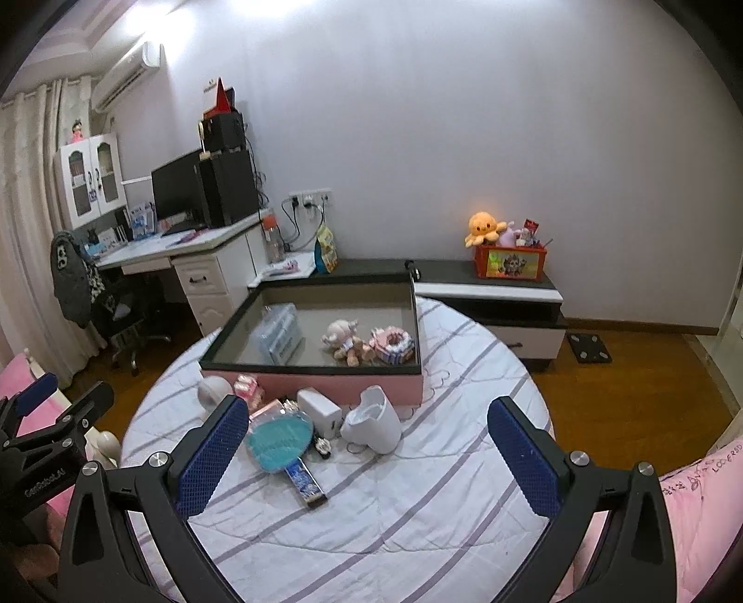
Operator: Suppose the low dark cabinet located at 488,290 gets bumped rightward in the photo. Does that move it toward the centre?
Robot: no
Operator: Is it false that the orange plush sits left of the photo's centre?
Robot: yes
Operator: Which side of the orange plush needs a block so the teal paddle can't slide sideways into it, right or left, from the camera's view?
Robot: left
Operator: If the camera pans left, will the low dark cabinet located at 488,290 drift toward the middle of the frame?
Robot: no
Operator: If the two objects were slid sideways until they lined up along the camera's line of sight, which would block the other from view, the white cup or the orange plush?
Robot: the white cup
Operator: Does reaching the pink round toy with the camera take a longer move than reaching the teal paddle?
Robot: yes
